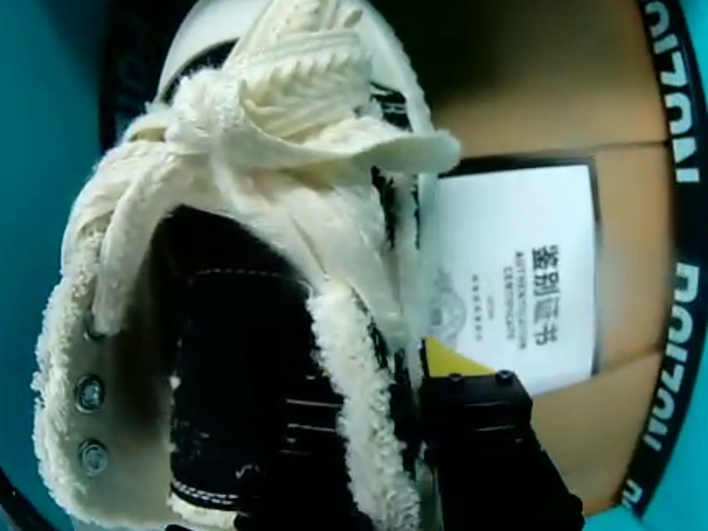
3D dist the spot at column 418, row 78 to the spot at column 674, row 99	12.5 cm
distant one of the spot at column 446, row 121, the spot at column 608, row 441	the spot at column 608, row 441
measured distance the spot at column 608, row 441 to the spot at column 446, row 121	20.2 cm
the spot at column 609, row 78 distance to camera	11.0 cm
the spot at column 179, row 0–the spot at column 613, row 254 distance	25.0 cm
estimated depth of the spot at column 179, row 0	12.4 cm
viewer distance to the spot at column 674, row 99	9.6 cm
